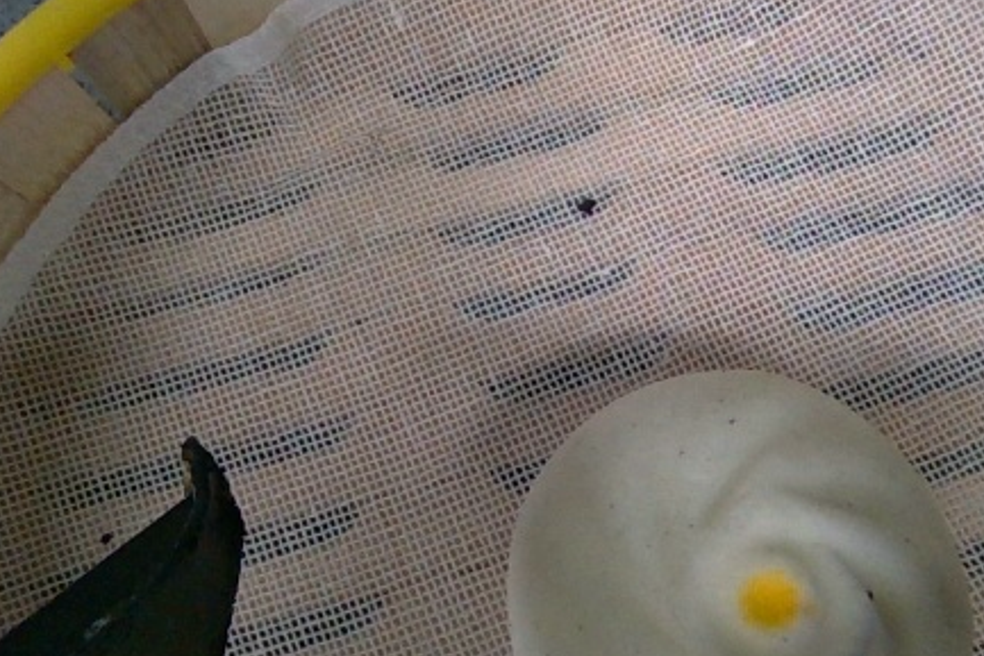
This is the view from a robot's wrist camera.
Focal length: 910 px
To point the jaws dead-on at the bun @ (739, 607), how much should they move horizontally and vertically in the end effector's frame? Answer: Move 1.3 cm right and 0.3 cm down to align with the bun @ (739, 607).
